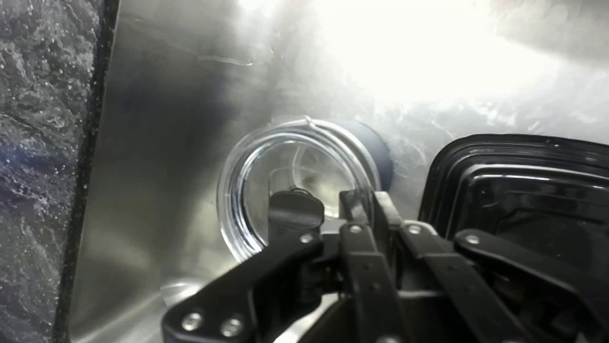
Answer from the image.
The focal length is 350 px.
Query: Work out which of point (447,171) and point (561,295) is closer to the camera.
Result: Point (561,295)
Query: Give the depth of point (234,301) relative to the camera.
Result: 90 mm
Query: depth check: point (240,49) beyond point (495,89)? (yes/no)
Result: Yes
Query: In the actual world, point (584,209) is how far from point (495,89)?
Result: 100 mm
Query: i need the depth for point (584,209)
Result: 211 mm
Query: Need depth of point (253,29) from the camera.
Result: 307 mm
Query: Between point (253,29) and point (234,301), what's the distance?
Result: 270 mm
